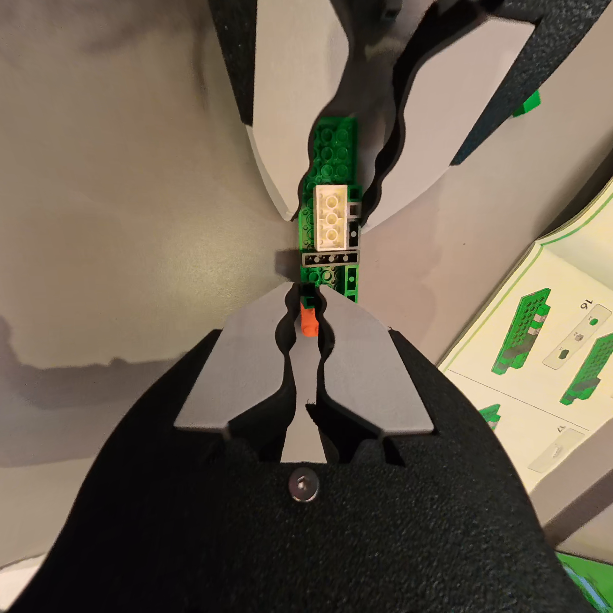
The spot at pixel <24, 543> is how far from the camera, in centimeters? Answer: 24.6
How far is the spot at pixel <303, 94> from where the picture was taken, in centimeters? Answer: 8.3
What's the as-the-crow-flies distance from the spot at pixel <415, 25> to the spot at pixel <286, 210>, in centimeters? Answer: 10.6
40cm — is the spot at pixel <538, 460> closer than that to the camera? Yes or no? Answer: Yes.
How far from the camera would you say the spot at pixel <286, 210> is, in centimeters? Answer: 13.0
